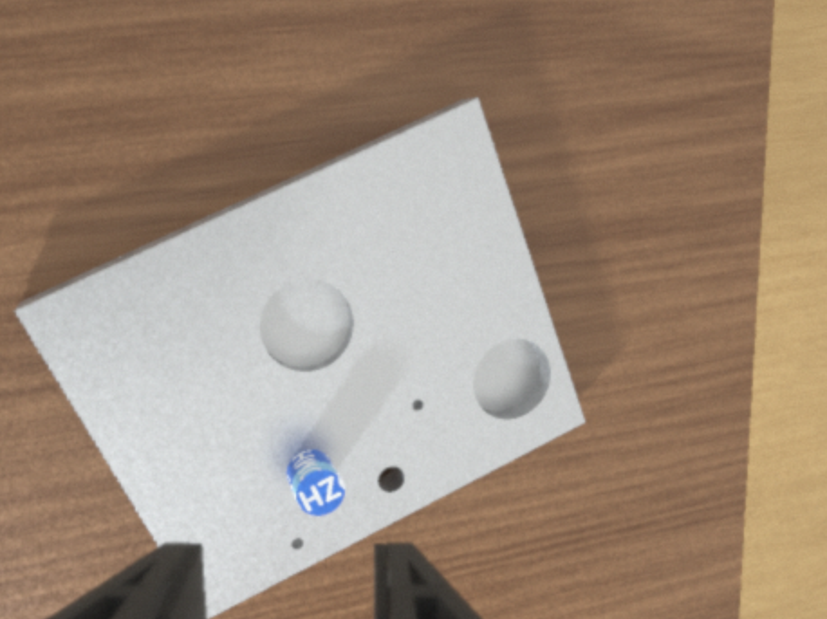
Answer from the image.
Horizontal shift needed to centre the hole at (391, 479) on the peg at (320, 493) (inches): 1.3 inches
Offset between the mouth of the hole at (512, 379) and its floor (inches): 0.4 inches
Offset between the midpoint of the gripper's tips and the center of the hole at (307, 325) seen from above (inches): 1.4 inches
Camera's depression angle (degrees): 68°
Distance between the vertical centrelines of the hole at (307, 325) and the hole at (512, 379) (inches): 3.2 inches
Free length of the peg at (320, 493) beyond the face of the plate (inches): 0.8 inches
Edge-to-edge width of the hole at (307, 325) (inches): 1.3 inches
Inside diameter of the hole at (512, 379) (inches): 1.3 inches
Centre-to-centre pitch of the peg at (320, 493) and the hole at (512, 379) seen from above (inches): 3.3 inches
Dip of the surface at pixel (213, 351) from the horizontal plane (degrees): 0°
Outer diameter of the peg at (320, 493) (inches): 0.7 inches
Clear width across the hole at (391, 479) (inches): 0.4 inches
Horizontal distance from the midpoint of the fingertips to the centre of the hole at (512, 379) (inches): 4.7 inches
